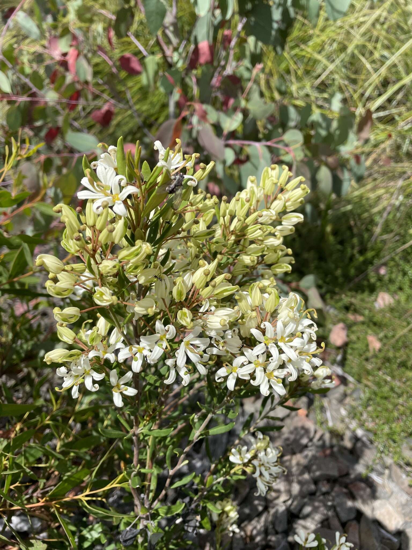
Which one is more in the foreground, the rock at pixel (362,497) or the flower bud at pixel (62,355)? Going with the flower bud.
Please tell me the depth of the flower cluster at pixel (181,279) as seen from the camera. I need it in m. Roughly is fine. Its depth is about 0.27 m.
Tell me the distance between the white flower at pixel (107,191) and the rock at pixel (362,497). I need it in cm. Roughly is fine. The distance is about 46 cm.
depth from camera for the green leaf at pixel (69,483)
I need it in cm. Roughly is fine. About 36 cm.
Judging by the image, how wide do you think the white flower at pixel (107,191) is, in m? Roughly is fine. That'd be about 0.02 m.
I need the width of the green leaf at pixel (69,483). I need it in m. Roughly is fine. Around 0.01 m across.
